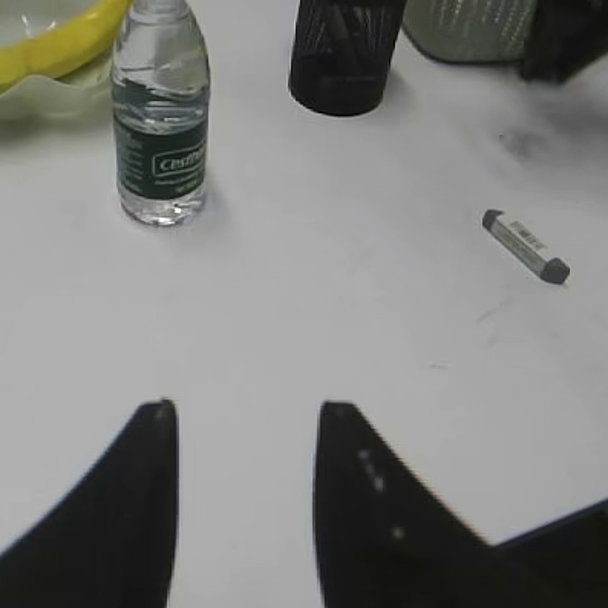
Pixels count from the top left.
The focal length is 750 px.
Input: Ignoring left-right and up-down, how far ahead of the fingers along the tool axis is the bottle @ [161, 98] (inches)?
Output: About 13.0 inches
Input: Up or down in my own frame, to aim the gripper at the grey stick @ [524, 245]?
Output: Down
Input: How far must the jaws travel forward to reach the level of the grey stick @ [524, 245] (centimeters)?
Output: About 35.9 centimeters
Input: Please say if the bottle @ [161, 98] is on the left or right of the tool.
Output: Left
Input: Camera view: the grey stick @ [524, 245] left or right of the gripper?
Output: Right
